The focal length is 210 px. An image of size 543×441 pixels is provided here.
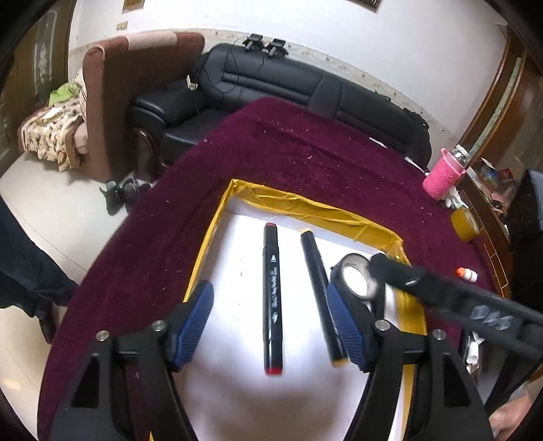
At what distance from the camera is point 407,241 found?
306mm

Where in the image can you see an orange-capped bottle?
(467, 275)

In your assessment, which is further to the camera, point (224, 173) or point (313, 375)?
point (224, 173)

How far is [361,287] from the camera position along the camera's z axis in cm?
21.0

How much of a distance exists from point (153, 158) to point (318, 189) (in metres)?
1.113

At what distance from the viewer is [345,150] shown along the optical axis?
44.7cm

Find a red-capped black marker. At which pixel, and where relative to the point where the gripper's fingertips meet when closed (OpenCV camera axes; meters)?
(272, 301), offset (0.001, 0.026, 0.034)

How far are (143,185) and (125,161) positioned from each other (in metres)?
0.216

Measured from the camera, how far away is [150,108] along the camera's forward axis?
841mm

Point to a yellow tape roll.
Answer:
(465,223)

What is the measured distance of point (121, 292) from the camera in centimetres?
13.6

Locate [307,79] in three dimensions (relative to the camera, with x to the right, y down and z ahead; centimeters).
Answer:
(24.1, -97.0, 108.9)

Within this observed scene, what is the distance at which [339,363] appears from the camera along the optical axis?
0.509ft

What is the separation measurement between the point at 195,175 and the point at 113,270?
0.504ft

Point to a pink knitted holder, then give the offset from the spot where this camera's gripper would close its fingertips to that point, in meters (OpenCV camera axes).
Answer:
(441,176), offset (0.479, -0.179, 0.297)

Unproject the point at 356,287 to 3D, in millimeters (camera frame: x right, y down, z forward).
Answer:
(94, 65, 210)

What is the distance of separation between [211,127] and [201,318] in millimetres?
1165

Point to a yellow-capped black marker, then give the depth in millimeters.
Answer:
(319,295), 186 millimeters

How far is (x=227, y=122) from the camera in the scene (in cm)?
35.9

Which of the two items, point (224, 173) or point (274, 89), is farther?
point (274, 89)

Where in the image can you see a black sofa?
(288, 81)

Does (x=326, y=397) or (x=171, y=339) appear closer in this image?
(x=171, y=339)

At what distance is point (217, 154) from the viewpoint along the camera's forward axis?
0.286 metres
